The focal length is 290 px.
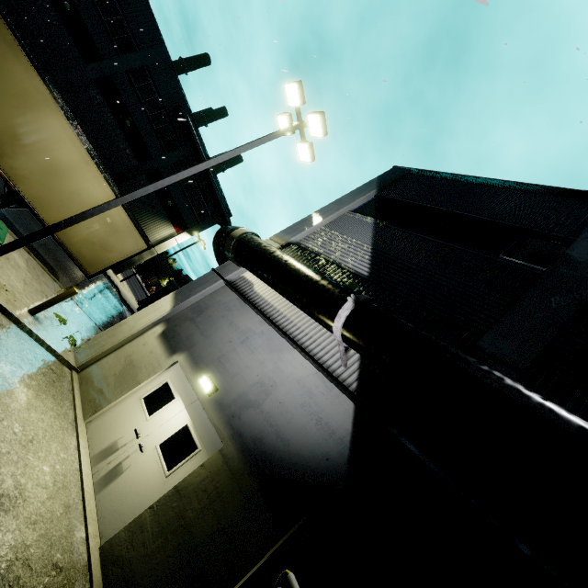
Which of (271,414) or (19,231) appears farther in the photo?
(19,231)

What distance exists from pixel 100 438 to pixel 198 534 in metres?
3.51

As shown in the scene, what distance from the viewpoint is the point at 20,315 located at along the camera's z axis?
731 cm

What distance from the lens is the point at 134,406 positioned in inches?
284

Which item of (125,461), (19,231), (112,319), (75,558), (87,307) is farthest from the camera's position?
(112,319)

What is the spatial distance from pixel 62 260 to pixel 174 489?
50.8 feet

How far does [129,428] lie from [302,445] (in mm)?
4163

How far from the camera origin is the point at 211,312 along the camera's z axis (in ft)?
30.1

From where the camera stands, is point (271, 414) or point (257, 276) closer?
point (271, 414)

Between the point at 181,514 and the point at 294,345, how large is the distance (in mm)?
3854

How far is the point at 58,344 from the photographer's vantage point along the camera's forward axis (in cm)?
828

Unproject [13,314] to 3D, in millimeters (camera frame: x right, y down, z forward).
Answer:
(-6709, 494, 7027)

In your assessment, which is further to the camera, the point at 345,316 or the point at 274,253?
the point at 274,253

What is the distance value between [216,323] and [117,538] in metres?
5.02

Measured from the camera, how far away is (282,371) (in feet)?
22.7

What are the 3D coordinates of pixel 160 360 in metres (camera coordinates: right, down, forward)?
(-3.69, 1.84, 8.11)

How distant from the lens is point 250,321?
8492 millimetres

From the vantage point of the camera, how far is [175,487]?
549cm

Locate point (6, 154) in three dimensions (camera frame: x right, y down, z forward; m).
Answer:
(-9.09, -4.41, 9.31)

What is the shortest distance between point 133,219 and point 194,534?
1134 cm

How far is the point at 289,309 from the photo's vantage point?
27.9 ft

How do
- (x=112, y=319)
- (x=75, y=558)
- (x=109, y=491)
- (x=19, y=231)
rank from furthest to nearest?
(x=112, y=319), (x=19, y=231), (x=109, y=491), (x=75, y=558)

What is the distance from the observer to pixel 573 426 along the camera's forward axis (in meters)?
3.44
